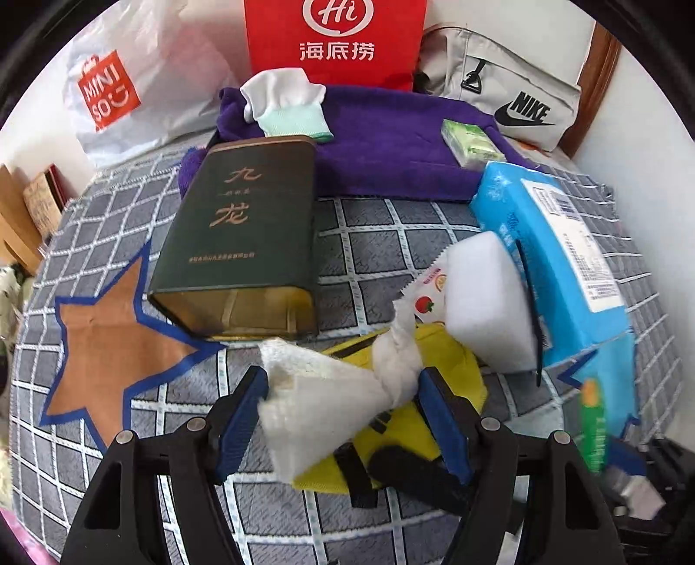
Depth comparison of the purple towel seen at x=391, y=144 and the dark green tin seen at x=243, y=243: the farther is the purple towel.
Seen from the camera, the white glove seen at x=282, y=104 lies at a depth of 23 cm.
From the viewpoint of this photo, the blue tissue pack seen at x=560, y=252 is 13 cm away.
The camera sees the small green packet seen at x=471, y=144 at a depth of 23 cm.
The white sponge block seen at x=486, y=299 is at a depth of 11 cm.
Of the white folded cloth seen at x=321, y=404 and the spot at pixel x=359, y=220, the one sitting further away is the spot at pixel x=359, y=220.
